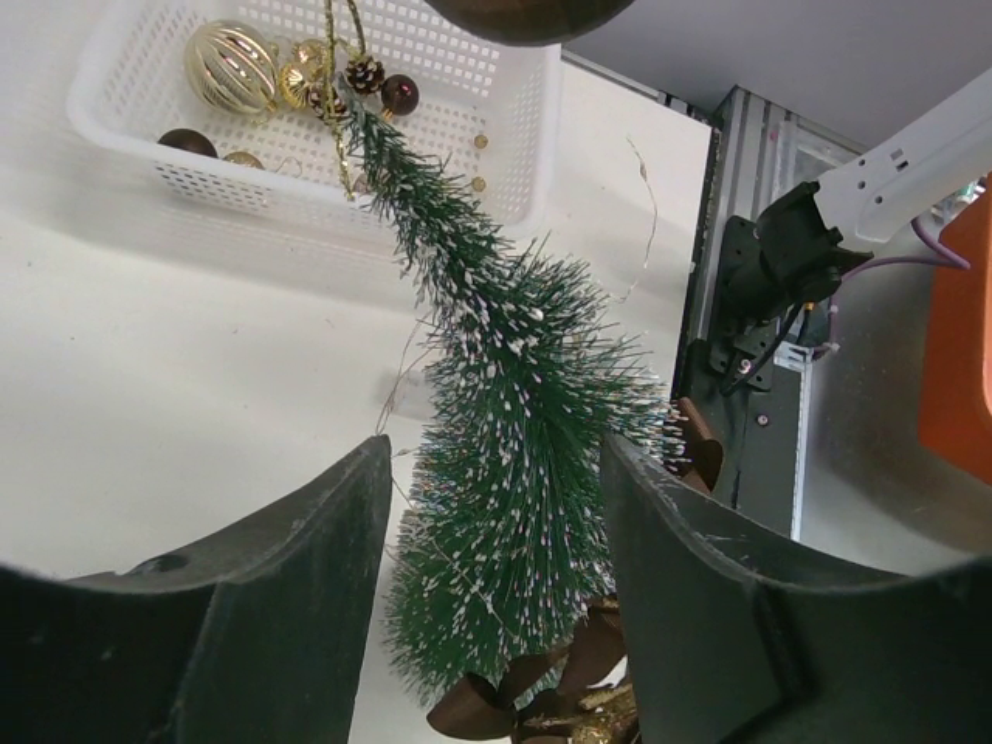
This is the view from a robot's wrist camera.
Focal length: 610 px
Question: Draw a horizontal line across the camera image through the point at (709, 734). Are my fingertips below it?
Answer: No.

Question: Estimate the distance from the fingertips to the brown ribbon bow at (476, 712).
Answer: The Euclidean distance from the gripper fingertips to the brown ribbon bow at (476, 712) is 113 millimeters.

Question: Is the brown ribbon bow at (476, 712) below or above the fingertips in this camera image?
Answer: In the camera image, the brown ribbon bow at (476, 712) is below the fingertips.

